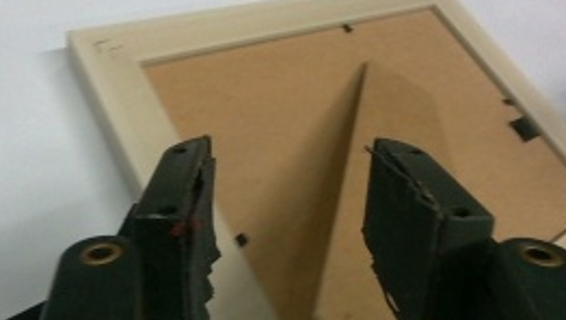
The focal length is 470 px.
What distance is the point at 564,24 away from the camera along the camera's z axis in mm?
405

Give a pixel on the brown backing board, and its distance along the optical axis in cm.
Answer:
[266,109], 22.3 cm

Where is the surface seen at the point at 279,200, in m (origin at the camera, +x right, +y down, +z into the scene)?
(-0.002, 0.017, 0.201)

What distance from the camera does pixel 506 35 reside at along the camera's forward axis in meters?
0.362

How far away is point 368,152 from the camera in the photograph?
0.190m

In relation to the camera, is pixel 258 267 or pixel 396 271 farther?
pixel 258 267

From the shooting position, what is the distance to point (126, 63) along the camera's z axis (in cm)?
20.7

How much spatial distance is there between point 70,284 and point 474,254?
6.2 centimetres

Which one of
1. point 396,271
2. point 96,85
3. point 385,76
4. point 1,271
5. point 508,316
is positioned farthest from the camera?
point 385,76

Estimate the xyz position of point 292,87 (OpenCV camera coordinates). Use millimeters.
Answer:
(4, -36, 236)

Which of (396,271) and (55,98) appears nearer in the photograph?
(396,271)

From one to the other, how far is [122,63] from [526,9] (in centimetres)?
33.8

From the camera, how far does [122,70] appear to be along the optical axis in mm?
205

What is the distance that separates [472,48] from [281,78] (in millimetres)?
139

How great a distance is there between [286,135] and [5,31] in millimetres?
138

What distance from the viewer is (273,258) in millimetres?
186

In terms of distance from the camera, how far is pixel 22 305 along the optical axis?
15.5 cm

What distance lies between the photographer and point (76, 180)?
184 millimetres
